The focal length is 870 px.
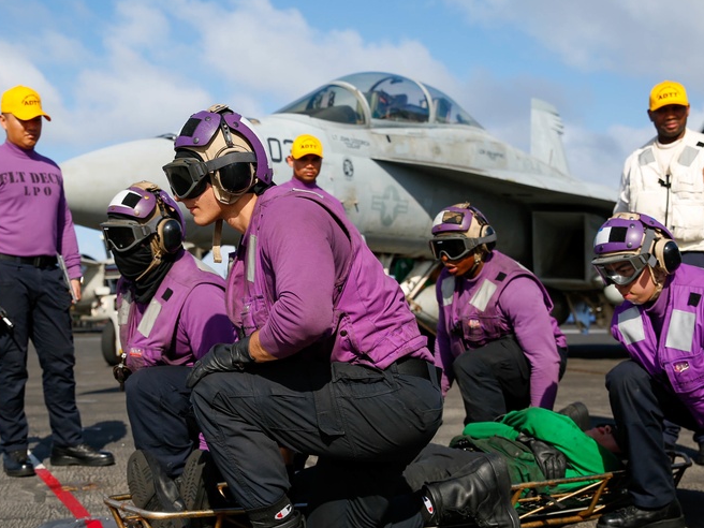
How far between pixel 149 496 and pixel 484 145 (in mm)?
9366

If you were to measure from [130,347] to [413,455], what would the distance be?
1536 mm

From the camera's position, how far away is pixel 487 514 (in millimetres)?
3011

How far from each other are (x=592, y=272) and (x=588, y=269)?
0.70ft

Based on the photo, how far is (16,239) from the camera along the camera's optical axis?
4889 millimetres

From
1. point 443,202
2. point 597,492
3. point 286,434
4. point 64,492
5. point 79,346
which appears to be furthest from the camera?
point 79,346

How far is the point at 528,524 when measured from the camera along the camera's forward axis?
3491 mm

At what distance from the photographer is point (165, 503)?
10.0 feet

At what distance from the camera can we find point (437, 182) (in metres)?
11.0

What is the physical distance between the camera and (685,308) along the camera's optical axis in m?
3.43

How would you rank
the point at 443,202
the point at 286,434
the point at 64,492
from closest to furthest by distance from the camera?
the point at 286,434 < the point at 64,492 < the point at 443,202

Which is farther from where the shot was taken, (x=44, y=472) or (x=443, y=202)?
(x=443, y=202)

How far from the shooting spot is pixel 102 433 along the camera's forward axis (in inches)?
254

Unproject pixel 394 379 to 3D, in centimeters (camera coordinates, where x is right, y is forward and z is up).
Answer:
(13, 268, -36)

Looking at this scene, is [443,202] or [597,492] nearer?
[597,492]

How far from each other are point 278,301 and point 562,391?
7061 millimetres

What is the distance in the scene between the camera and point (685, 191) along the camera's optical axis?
5.33m

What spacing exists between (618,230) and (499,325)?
1257mm

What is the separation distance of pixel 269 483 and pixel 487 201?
9.55 m

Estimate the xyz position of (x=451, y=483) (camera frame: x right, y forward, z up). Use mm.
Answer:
(343, 3020, -762)

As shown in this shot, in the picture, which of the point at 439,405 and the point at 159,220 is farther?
the point at 159,220

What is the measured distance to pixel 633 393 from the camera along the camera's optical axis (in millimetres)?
3551

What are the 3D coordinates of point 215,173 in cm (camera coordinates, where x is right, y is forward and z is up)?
(-44, 277, 29)
